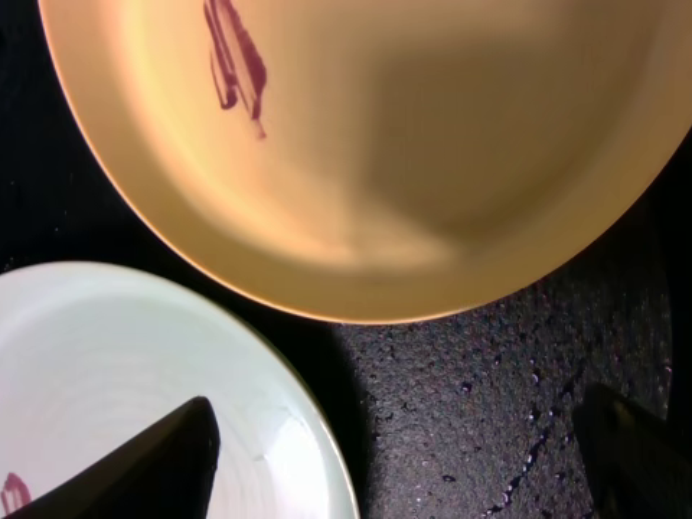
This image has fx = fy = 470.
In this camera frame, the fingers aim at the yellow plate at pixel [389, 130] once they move up.
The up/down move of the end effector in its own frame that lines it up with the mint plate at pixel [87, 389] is 4.7 centimeters down.
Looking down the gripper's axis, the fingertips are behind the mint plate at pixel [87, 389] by 6.6 centimeters.
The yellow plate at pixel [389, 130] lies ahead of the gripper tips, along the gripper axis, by 7.4 centimeters.
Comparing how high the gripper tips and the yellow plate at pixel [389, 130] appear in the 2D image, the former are lower.
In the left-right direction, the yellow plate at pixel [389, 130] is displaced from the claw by 0.1 centimeters to the right.
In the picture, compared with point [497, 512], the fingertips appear higher.
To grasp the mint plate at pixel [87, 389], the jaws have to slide left.
